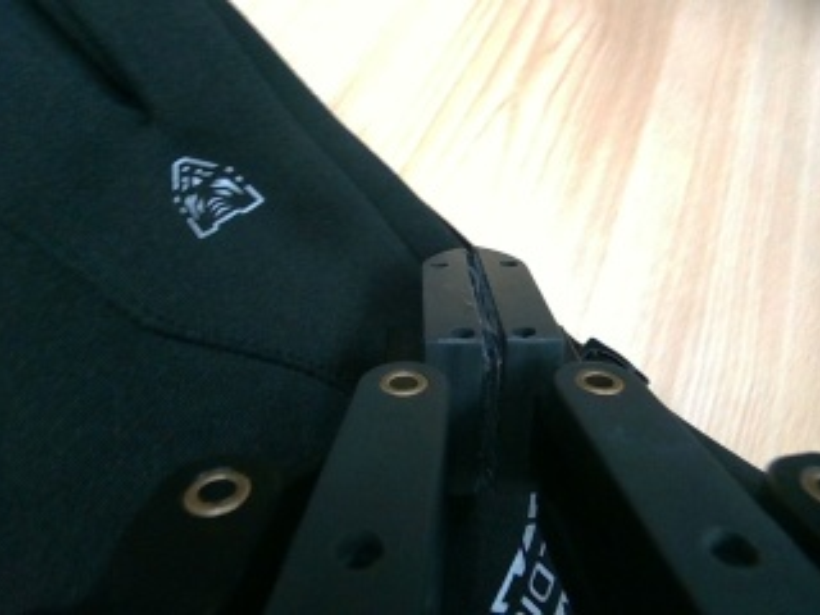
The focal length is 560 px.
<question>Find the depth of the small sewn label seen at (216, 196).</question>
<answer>Estimated at 0.101 m.</answer>
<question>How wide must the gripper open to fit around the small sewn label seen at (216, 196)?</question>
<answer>0.013 m wide.</answer>
